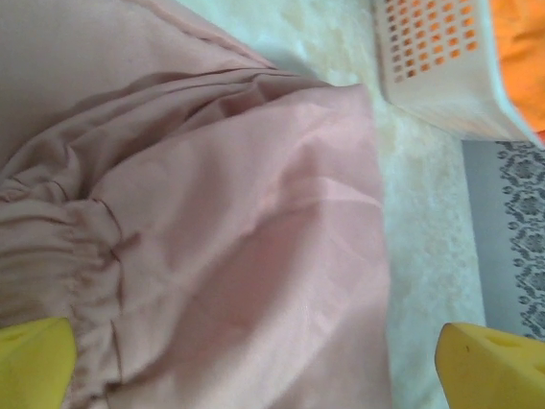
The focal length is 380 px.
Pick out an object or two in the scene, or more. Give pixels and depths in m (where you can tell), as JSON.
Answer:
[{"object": "shorts", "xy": [240, 247]}, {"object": "basket", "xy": [432, 45], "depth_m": 0.339}]

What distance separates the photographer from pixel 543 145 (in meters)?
0.52

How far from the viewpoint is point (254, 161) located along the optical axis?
17.4 centimetres

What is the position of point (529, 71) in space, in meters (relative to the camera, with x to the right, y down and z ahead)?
(0.336, -0.174, 0.506)

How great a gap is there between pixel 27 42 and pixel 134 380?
13.1 centimetres

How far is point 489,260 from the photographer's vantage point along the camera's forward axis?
65.0cm

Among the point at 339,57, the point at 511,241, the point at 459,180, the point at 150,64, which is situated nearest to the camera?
the point at 150,64

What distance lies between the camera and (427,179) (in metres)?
0.47

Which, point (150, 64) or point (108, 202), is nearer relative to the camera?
point (108, 202)

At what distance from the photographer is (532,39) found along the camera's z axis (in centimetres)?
51.0

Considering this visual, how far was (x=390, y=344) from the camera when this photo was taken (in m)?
0.34

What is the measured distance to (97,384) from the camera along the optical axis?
0.12 m

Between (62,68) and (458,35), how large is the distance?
0.31 m

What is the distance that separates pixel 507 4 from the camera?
13.74 inches

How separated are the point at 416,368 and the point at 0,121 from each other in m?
0.39

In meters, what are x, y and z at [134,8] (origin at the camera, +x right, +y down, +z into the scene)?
(-0.066, -0.094, 0.175)

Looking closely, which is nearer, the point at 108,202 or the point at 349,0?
the point at 108,202

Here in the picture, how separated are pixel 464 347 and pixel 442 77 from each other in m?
0.31
